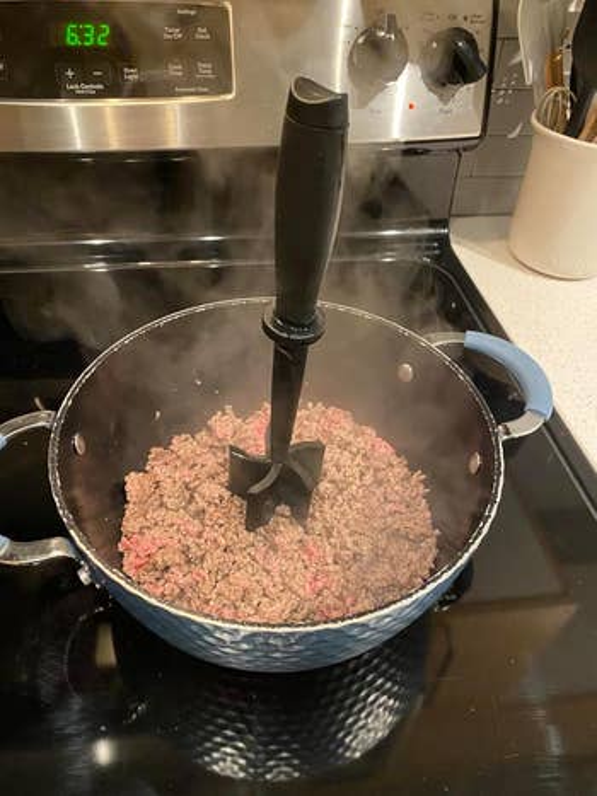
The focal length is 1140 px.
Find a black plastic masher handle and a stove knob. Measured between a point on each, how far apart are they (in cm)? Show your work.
Black plastic masher handle: at (307, 196), depth ≈ 55.6 cm
Stove knob: at (379, 51), depth ≈ 78.8 cm
Difference across the image ≈ 15.1 cm
Depth difference = 78.8 - 55.6 = 23.2 cm
Straight-line distance = √(difference across the image² + depth difference²) = √(15.1² + 23.2²) = 27.7 cm
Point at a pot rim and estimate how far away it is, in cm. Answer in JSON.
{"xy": [273, 628], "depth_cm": 59.0}
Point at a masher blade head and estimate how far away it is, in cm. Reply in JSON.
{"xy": [277, 483], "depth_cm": 73.2}
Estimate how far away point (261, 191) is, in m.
0.904
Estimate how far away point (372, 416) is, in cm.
85.4
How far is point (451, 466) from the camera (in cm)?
77.6
